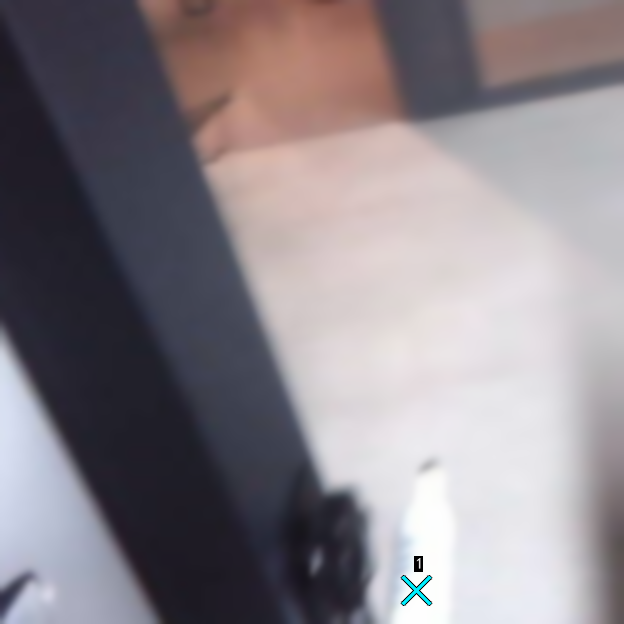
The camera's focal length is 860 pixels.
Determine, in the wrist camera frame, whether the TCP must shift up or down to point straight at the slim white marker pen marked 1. down
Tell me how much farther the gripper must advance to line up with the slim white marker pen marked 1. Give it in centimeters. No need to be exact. 8
